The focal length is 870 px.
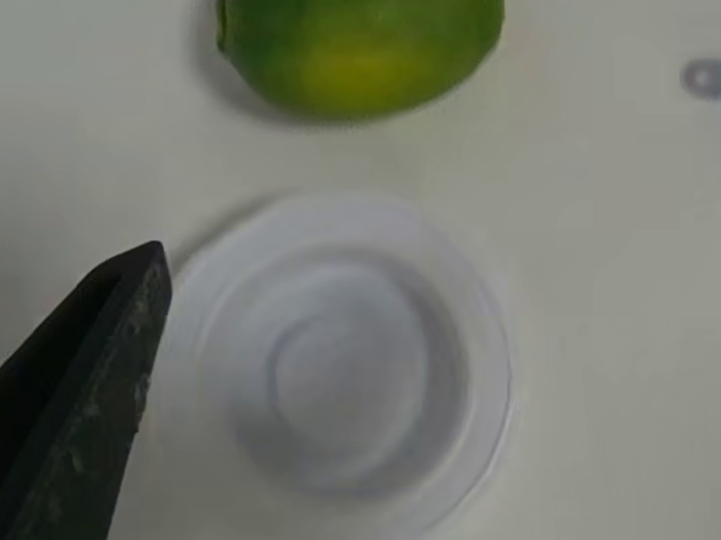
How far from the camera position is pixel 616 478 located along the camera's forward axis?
256mm

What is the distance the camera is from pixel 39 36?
32.1 centimetres

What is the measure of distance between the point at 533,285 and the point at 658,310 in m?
0.039

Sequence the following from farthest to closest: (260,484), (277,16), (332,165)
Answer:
(332,165)
(260,484)
(277,16)

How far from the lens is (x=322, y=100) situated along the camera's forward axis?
255 millimetres

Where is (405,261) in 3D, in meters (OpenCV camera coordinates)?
(0.015, -0.003, 0.280)

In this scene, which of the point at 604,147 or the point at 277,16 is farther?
the point at 604,147

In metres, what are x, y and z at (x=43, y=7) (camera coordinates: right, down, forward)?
(-0.115, -0.096, 0.324)

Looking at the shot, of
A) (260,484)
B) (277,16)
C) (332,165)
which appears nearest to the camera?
(277,16)

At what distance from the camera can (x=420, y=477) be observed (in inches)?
10.42

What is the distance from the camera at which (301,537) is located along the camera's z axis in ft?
0.875

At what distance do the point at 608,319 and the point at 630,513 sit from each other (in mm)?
59

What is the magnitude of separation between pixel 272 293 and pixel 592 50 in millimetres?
134

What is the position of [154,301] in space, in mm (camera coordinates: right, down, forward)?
(-28, 4, 120)

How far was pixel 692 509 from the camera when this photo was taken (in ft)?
0.822

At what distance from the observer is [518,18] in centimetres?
29.4

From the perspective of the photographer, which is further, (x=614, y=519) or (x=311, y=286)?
(x=311, y=286)

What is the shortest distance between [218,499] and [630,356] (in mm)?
135

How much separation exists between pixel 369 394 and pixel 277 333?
0.036 m

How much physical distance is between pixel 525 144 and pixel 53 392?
0.710 feet

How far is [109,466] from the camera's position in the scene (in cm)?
10.0

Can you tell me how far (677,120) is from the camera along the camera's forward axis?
27.7 centimetres

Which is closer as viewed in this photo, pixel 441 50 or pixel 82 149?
pixel 441 50
